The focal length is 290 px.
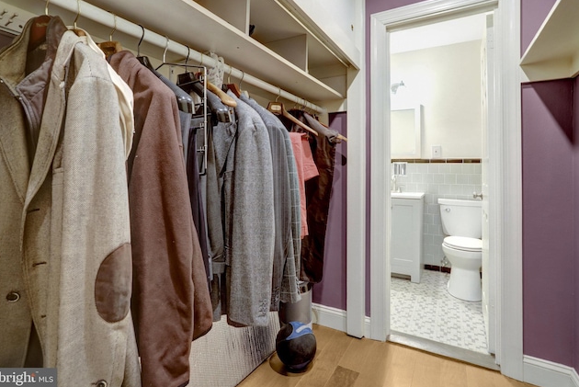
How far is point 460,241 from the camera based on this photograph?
271 cm

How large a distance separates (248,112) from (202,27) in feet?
1.04

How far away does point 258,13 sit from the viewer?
1294 mm

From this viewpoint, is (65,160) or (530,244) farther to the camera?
(530,244)

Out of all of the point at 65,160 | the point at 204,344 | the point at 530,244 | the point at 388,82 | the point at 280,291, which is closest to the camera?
the point at 65,160

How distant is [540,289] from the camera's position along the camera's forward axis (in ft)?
4.94

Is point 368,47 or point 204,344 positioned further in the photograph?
point 368,47

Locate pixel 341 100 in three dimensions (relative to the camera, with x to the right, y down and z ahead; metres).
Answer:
(0.36, -0.64, 2.01)

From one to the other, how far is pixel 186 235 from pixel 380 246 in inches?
59.5

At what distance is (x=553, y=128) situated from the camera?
57.7 inches

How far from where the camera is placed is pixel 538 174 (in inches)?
59.2

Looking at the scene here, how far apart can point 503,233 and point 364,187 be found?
2.60 feet

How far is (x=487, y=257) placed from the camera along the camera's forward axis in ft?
6.18

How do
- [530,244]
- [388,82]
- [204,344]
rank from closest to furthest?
1. [204,344]
2. [530,244]
3. [388,82]

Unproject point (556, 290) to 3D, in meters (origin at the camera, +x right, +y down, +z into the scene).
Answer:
(1.34, 0.48, 1.47)

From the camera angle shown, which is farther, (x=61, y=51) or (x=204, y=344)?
(x=204, y=344)

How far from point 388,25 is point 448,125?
1847mm

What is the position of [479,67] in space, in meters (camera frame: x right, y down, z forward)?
(2.05, -1.36, 3.18)

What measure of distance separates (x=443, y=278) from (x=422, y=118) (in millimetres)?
1818

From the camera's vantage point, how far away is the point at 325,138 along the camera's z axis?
65.9 inches

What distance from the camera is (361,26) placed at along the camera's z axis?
1.93m

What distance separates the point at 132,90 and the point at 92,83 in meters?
0.18

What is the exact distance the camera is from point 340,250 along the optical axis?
6.75 feet
